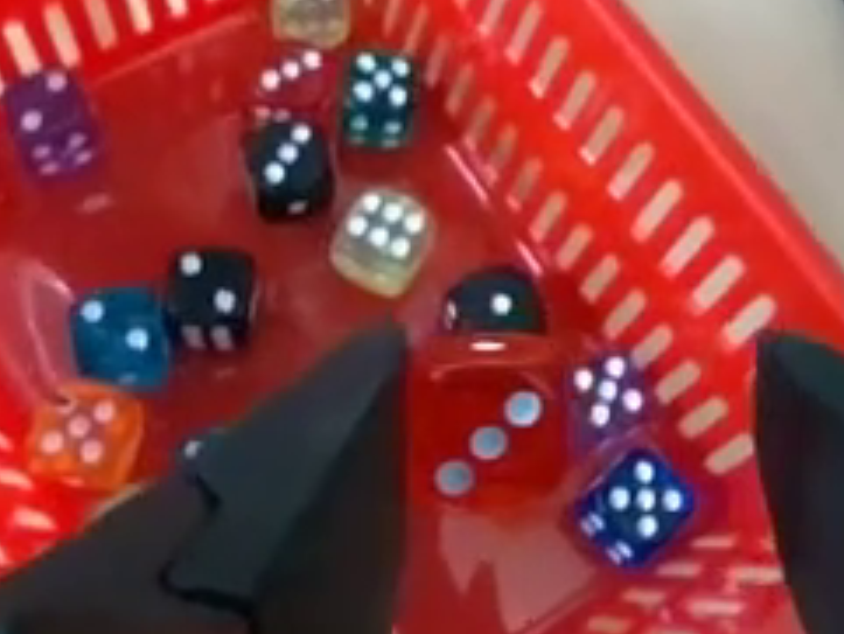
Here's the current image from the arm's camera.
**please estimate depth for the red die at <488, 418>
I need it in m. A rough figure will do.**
0.18

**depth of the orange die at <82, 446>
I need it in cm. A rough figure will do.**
17

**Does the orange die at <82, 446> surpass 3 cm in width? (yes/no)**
No

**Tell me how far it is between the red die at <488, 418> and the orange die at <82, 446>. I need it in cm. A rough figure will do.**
6

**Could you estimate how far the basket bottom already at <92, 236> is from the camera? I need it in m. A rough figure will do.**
0.19

